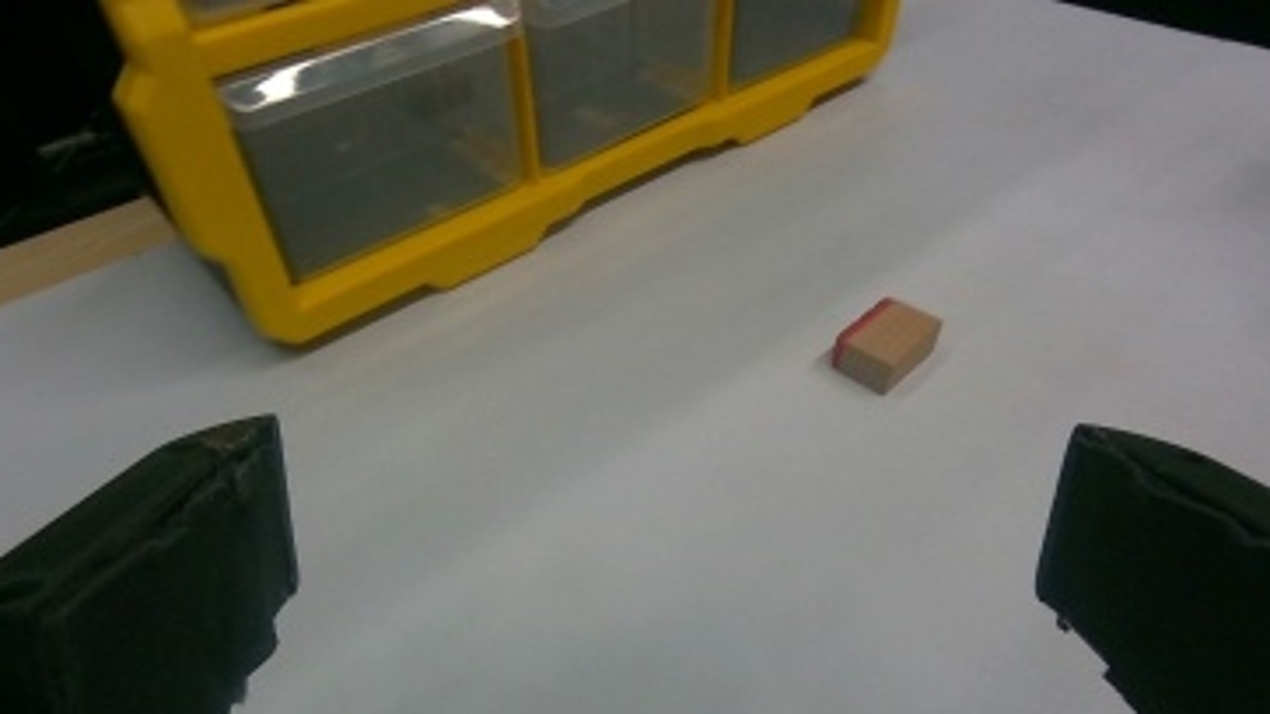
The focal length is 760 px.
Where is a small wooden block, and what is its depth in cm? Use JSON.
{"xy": [886, 341], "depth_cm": 27.7}
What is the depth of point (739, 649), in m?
0.21
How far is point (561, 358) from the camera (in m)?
0.30
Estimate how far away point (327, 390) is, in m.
0.29
